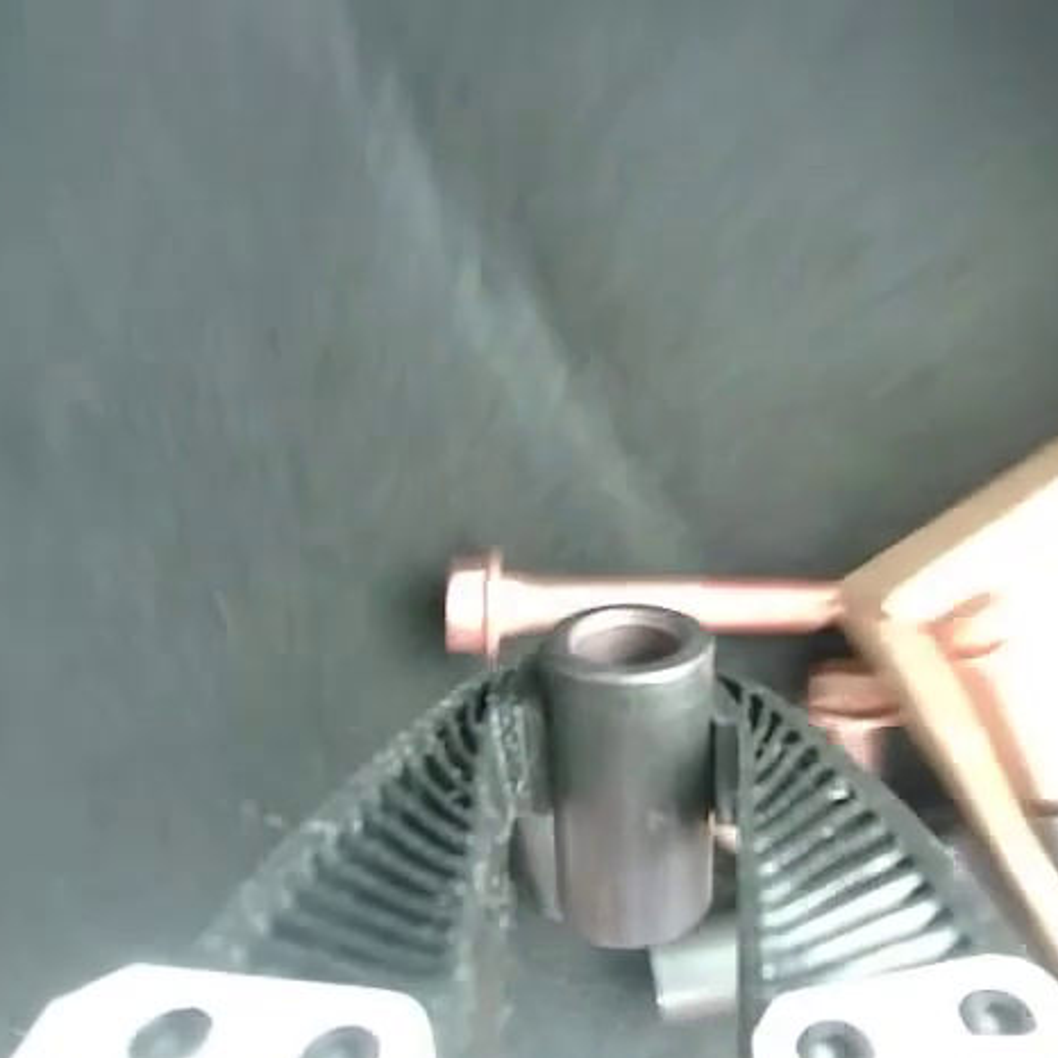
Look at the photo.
Input: Quick one: depth of the dark sleeve? Report lengths in m. Digits only.
Output: 0.122
Input: How wide does the hand have to open to take the dark sleeve? Report lengths in m. Digits only.
Output: 0.019
Input: I'm wondering how far the dark sleeve seen at (618, 798) is from the copper bolt seen at (761, 605). Report lengths in m. Digits only.
Output: 0.097
